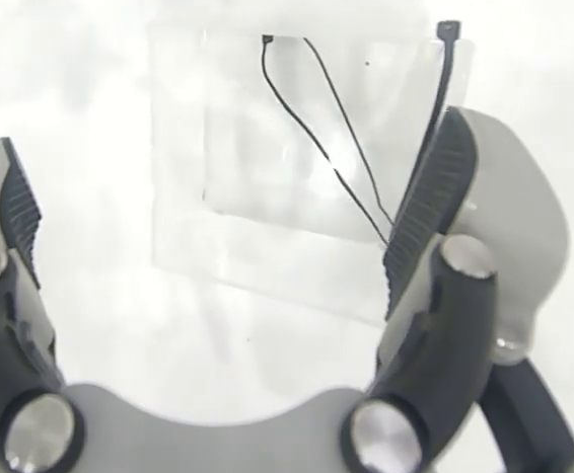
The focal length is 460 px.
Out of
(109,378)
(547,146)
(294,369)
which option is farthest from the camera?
(109,378)

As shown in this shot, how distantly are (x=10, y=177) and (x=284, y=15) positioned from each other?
0.110 m

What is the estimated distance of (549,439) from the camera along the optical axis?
0.087 meters

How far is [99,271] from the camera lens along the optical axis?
0.240 m

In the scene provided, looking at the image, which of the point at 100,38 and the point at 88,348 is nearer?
the point at 100,38

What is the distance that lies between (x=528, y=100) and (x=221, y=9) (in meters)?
0.111

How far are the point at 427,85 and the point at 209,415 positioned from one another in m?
0.203

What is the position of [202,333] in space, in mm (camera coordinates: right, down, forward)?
(-44, 45, 242)

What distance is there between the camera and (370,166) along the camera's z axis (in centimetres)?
17.9

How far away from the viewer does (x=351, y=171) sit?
0.182 metres

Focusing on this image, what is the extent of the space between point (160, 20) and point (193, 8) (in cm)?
1.5

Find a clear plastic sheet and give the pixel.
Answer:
(238, 224)

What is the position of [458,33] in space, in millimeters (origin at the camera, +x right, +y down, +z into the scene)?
(57, -68, 149)

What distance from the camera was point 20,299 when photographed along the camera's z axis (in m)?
0.080

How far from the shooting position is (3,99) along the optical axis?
199 millimetres

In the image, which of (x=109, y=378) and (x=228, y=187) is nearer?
(x=228, y=187)

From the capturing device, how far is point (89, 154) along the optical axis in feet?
0.671

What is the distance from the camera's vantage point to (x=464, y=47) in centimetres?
15.1
